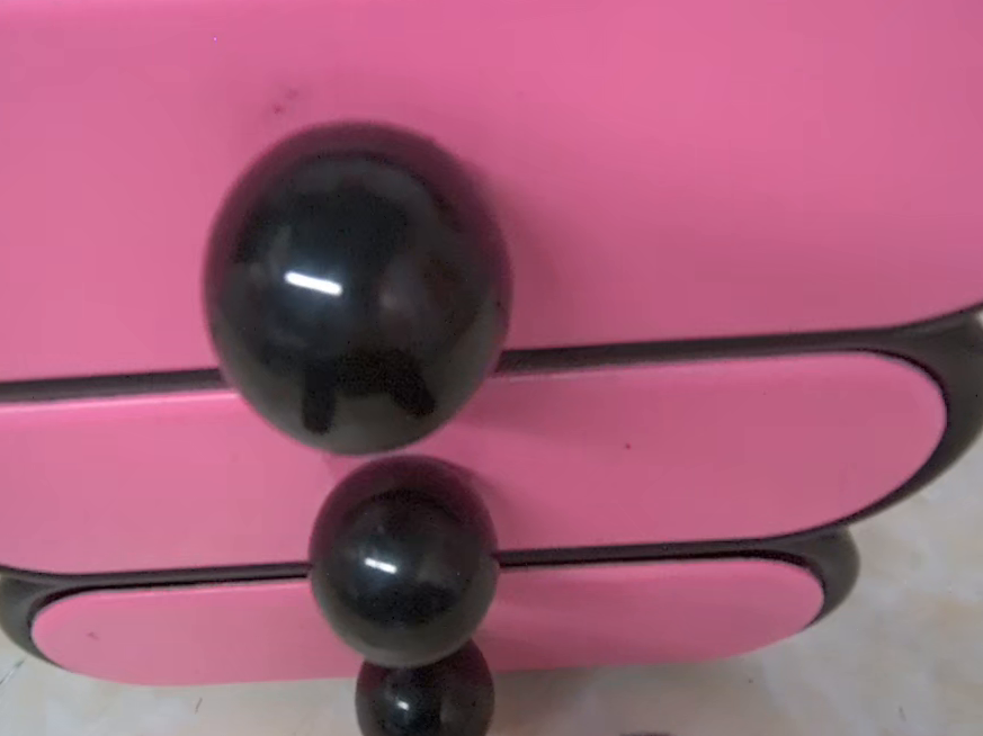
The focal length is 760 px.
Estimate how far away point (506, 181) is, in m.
0.082
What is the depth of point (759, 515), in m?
0.132
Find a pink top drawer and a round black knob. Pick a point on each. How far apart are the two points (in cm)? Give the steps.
Pink top drawer: pixel (778, 120), depth ≈ 7.6 cm
Round black knob: pixel (357, 276), depth ≈ 7.0 cm
Gap in the image plane ≈ 4.5 cm
Depth gap = 7.6 − 7.0 = 0.6 cm
Total distance = √(gap in the image plane² + depth gap²) = √(4.5² + 0.6²) = 4.5 cm
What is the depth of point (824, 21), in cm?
7.0
